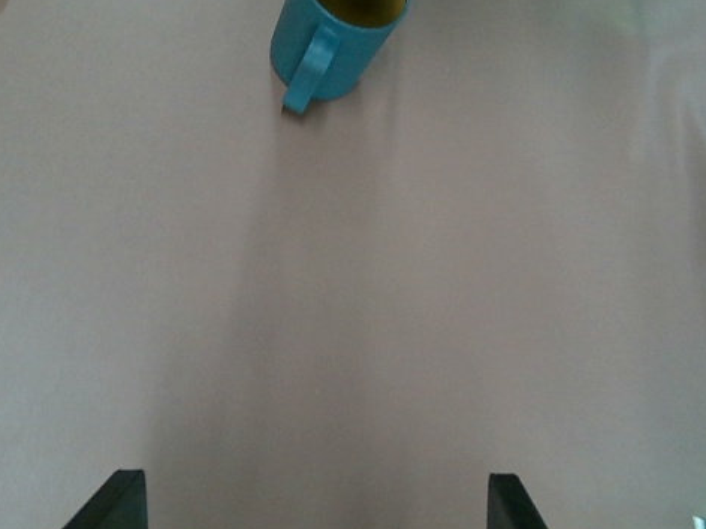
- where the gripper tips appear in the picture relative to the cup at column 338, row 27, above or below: below
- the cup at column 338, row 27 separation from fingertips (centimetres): 31.3
